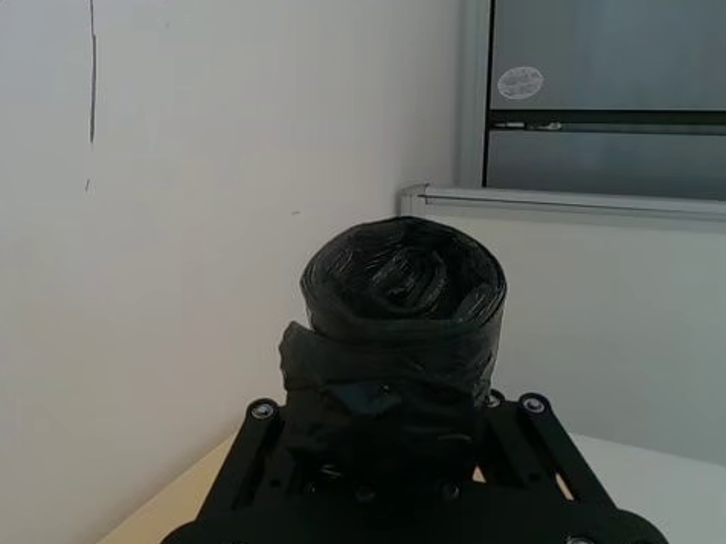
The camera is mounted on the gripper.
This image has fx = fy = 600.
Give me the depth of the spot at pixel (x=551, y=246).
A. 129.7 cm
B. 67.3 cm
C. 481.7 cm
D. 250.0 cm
B
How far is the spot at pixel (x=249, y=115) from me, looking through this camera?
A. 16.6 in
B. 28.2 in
A
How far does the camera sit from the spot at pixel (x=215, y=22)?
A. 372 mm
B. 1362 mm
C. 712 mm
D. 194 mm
A
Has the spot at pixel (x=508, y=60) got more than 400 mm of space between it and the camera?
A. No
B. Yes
B
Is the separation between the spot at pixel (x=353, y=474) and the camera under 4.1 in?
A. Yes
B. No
B
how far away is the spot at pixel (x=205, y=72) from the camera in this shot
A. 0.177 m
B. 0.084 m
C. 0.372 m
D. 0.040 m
C
